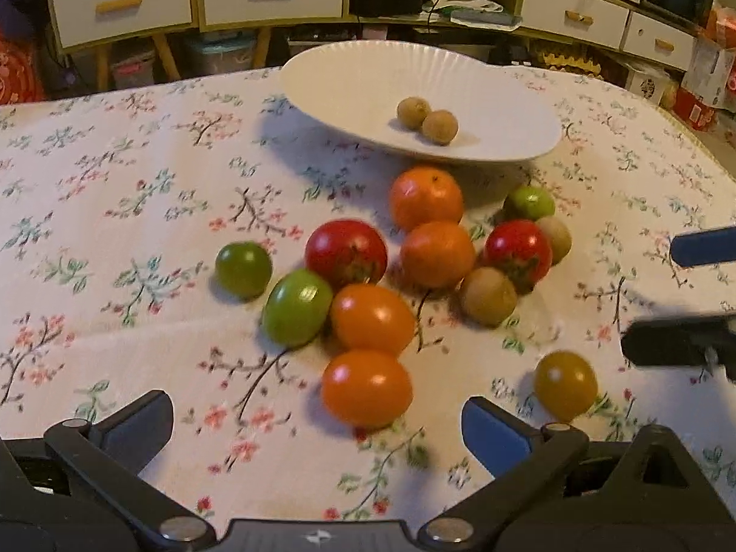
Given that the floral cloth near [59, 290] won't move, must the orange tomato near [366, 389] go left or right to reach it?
left
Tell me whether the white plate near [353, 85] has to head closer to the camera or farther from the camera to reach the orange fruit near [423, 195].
closer
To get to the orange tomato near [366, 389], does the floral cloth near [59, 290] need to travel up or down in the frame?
down
